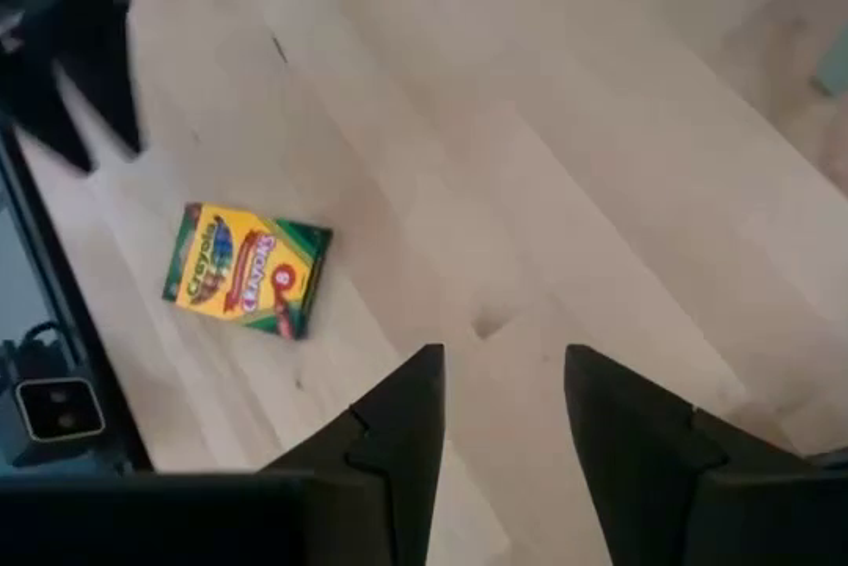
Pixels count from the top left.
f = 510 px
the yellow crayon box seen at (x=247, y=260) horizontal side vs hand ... left
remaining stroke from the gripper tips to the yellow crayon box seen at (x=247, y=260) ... 21.5 cm
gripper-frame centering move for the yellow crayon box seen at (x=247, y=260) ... left: 15.0 cm, down: 4.7 cm
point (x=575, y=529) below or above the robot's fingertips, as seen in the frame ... below
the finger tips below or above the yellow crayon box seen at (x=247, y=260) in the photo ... below
